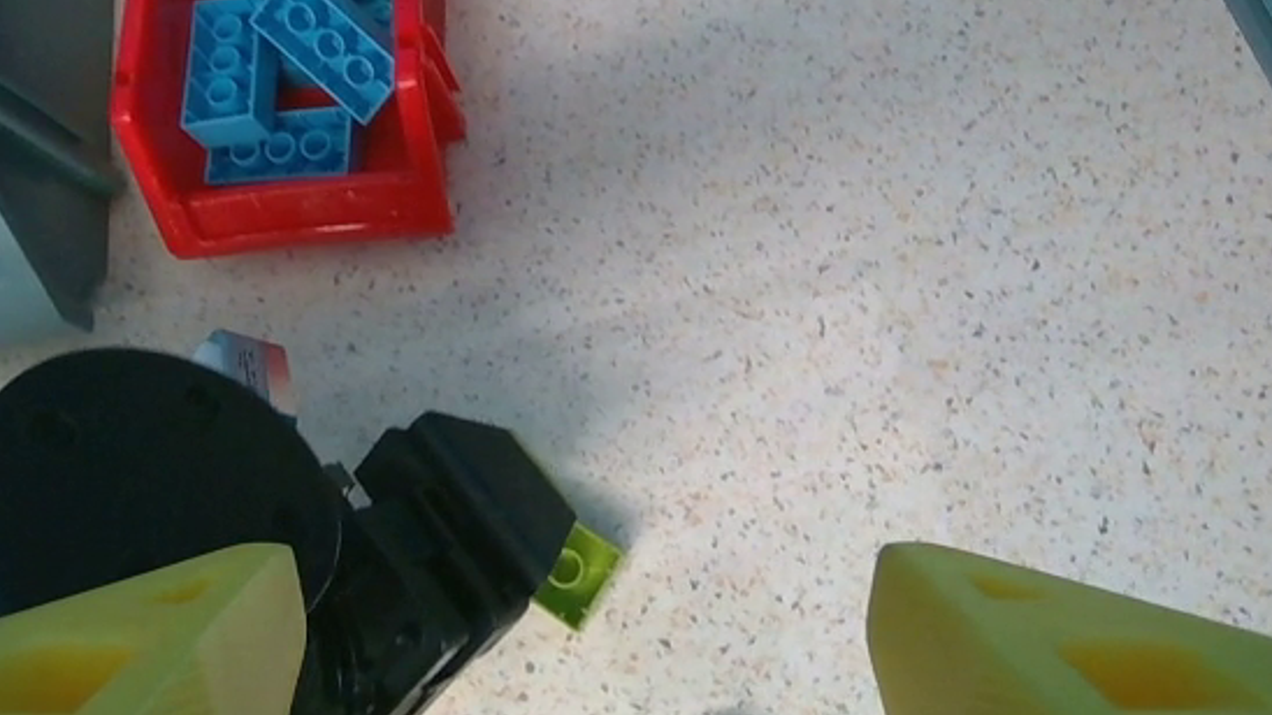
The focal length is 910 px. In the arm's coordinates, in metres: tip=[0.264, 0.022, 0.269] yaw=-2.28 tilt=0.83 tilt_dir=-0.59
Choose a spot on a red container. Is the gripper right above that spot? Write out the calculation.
Red container: at (175, 182)
Going straight down, the gripper lands at: (674, 594)
Error right in the image ~ -0.187 m
Error up in the image ~ 0.155 m
Image right, in the arm's axes = (cos(yaw), sin(yaw)) = (cos(-2.28), sin(-2.28)) = (-0.651, -0.759)
Image up, in the arm's axes = (-sin(yaw), cos(yaw)) = (0.759, -0.651)
Move = error right * image right + error up * image up = -0.187 * (-0.651, -0.759) + 0.155 * (0.759, -0.651) = (0.239, 0.041) m
Target = tip + move = (0.264, 0.022) + (0.239, 0.041) = (0.503, 0.063) m
Distance to move = sqrt(0.239**2 + 0.041**2) = 0.242 m
Lined up (within 0.02 m)? 0.242 >= 0.02, so no
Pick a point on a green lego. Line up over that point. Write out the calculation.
Green lego: at (579, 572)
Going straight down, the gripper lands at: (674, 594)
Error right in the image ~ -0.032 m
Error up in the image ~ 0.008 m
Image right, in the arm's axes = (cos(yaw), sin(yaw)) = (cos(-2.28), sin(-2.28)) = (-0.651, -0.759)
Image up, in the arm's axes = (-sin(yaw), cos(yaw)) = (0.759, -0.651)
Move = error right * image right + error up * image up = -0.032 * (-0.651, -0.759) + 0.008 * (0.759, -0.651) = (0.027, 0.019) m
Target = tip + move = (0.264, 0.022) + (0.027, 0.019) = (0.291, 0.041) m
Distance to move = sqrt(0.027**2 + 0.019**2) = 0.033 m
Lined up before moving (within 0.02 m)? 0.033 >= 0.02, so no
